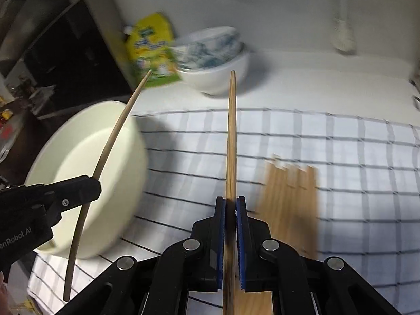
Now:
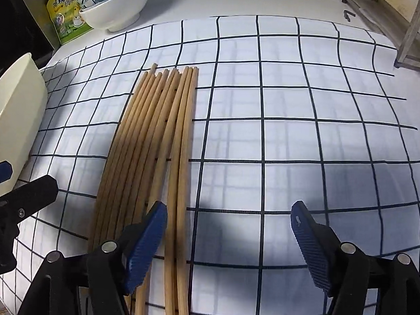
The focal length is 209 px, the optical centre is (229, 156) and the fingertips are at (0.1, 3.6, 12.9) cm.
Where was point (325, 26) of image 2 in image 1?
[409, 134]
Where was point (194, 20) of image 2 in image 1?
[308, 115]
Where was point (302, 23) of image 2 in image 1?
[391, 129]
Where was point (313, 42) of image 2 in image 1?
[400, 148]
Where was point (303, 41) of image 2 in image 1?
[393, 147]
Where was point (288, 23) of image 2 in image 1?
[382, 129]
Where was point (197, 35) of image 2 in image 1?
[311, 131]
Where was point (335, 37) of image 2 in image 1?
[415, 145]
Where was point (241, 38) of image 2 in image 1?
[348, 141]
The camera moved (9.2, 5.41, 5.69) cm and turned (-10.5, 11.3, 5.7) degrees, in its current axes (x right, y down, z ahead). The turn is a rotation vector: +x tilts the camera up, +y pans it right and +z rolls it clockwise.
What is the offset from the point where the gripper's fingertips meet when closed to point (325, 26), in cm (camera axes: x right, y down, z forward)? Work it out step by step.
Match in image 1: (409, 134)
Lens distortion: too large to triangulate
Depth by eye ≈ 19.0 cm
Right of the camera ≈ 11.2 cm
Down from the camera ≈ -15.1 cm
From the fingertips = (right, down, depth) - fingertips = (11.2, -15.1, 19.0) - (0.1, 3.6, 12.9) = (11.1, -18.7, 6.1) cm
Between the fingers? no
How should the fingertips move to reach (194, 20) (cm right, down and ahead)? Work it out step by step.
Match in image 1: (308, 115)
Lens distortion: too large to triangulate
Depth by eye ≈ 21.9 cm
Right of the camera ≈ -4.4 cm
Down from the camera ≈ -17.0 cm
From the fingertips = (right, down, depth) - fingertips = (-4.4, -17.0, 21.9) - (0.1, 3.6, 12.9) = (-4.5, -20.6, 9.0) cm
Between the fingers? no
